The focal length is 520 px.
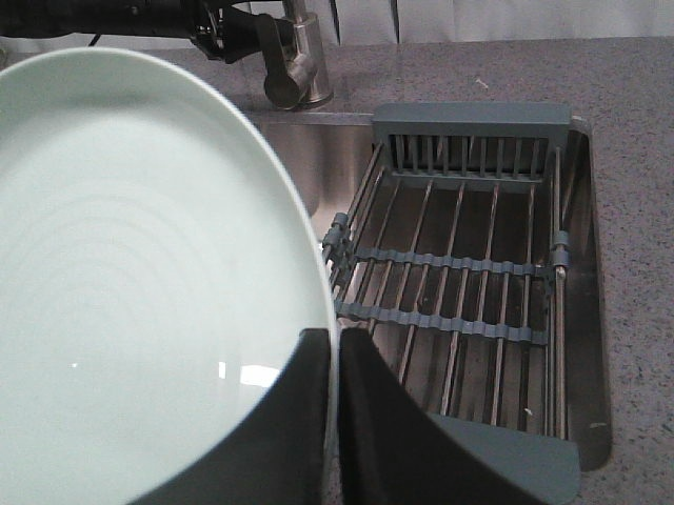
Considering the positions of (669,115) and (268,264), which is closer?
(268,264)

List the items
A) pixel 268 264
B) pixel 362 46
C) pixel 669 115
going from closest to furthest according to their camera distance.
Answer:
1. pixel 268 264
2. pixel 669 115
3. pixel 362 46

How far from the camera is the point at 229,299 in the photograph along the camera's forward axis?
15.2cm

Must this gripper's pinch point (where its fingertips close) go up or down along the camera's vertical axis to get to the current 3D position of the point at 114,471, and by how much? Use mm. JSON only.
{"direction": "down", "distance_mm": 38}

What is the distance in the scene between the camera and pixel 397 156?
1.767ft

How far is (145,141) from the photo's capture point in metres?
0.16

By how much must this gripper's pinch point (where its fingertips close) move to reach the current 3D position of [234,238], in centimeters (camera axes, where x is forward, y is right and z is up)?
(3.2, -3.0, 3.0)

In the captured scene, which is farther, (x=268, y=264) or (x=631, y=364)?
(x=631, y=364)

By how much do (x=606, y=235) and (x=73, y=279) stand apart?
349 mm

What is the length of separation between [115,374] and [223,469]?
10.8 centimetres

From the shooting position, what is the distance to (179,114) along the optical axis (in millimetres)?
152

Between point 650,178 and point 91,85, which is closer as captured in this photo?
point 91,85

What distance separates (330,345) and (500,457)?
0.20m

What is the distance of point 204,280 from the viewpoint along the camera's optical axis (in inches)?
6.04

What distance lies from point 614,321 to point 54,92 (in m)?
0.32

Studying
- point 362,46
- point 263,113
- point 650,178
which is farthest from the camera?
point 362,46

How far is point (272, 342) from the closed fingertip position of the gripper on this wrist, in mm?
33

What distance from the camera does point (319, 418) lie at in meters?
0.08

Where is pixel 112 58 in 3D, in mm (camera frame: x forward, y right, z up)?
(142, -61, 49)

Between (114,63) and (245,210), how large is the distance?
0.05m

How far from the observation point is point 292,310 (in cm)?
14.6

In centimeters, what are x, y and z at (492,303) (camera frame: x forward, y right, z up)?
(39.5, 11.8, -5.1)

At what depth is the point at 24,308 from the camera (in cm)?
16.6

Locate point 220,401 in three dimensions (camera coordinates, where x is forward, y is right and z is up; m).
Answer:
(0.149, -0.033, -0.047)

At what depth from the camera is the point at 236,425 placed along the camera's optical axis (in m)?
0.14

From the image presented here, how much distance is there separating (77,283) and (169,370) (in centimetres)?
4.1

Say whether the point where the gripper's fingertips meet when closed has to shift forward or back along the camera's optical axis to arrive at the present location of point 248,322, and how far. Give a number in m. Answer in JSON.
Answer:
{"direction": "forward", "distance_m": 0.029}
